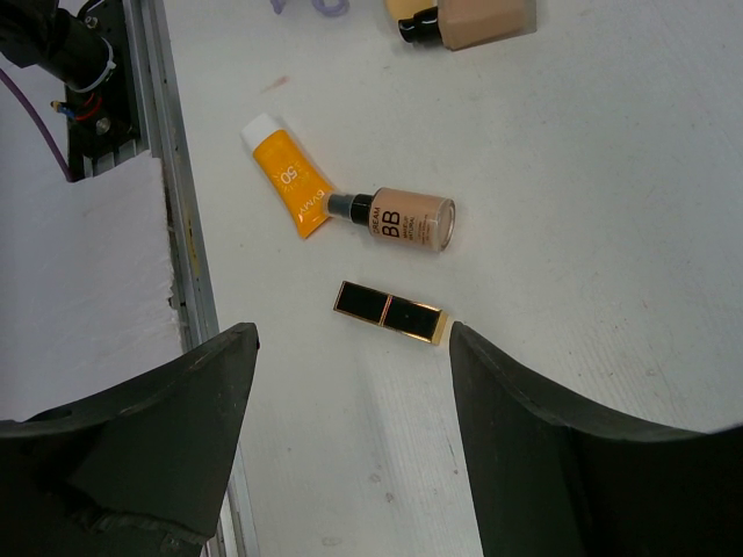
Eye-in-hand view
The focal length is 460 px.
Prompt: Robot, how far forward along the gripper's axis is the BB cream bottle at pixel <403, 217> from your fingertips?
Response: 14.5 centimeters.

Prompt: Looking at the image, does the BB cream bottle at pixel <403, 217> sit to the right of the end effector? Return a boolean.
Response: True

